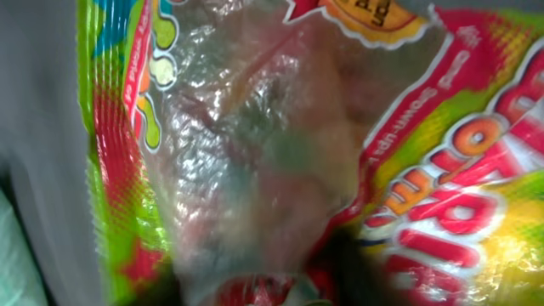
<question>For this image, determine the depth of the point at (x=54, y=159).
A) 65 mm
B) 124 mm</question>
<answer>B)</answer>
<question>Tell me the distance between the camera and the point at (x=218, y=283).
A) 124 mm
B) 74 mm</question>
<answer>B)</answer>
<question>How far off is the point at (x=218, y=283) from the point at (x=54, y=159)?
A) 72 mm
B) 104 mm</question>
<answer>B)</answer>
